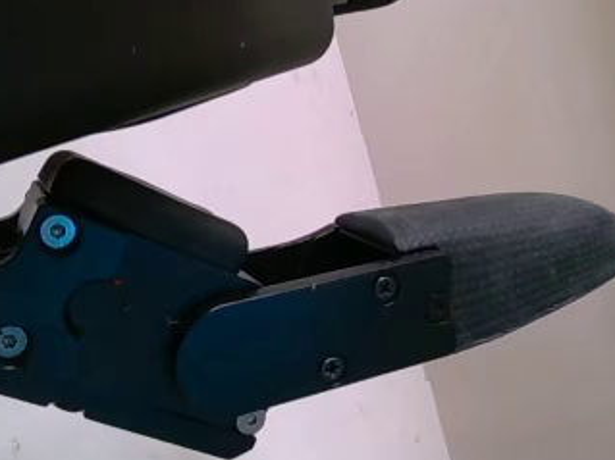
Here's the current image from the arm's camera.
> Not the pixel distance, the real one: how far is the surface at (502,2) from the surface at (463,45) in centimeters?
Straight line: 3.5 cm.
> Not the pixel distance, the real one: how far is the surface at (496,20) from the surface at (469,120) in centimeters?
Straight line: 6.6 cm.
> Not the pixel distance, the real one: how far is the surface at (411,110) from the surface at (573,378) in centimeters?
Straight line: 21.9 cm.
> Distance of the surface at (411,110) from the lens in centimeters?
52.3 cm.
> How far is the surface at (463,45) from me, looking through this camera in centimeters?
It's roughly 49.9 cm from the lens.
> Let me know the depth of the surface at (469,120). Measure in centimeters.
About 51.2 cm from the camera.
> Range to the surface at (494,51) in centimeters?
Depth: 49.4 cm.
